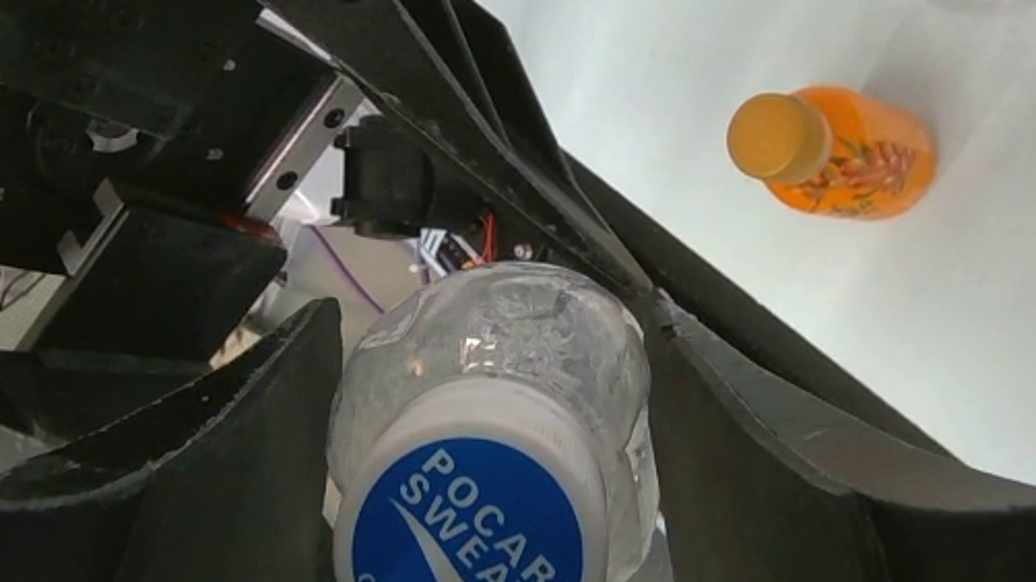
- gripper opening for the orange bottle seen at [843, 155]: 6.1 centimetres.
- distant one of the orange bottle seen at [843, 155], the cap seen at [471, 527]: The orange bottle.
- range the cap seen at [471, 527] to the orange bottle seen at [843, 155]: 31.7 centimetres.
